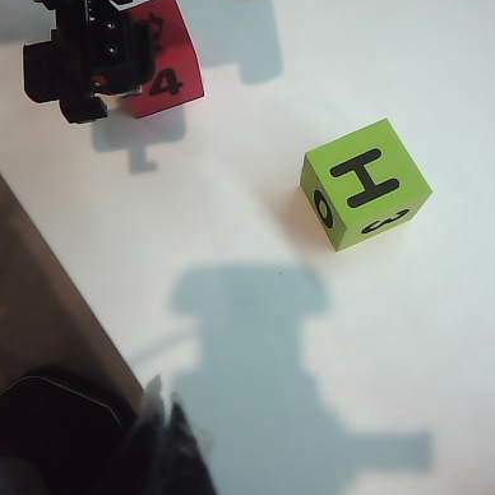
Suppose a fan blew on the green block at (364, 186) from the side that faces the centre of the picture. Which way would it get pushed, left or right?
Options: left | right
right

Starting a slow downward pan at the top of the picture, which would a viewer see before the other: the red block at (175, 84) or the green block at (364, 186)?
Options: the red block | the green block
the red block

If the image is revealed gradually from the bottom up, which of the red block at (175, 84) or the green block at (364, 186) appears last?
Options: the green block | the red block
the red block

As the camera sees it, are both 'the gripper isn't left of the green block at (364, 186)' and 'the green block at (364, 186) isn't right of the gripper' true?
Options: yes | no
no

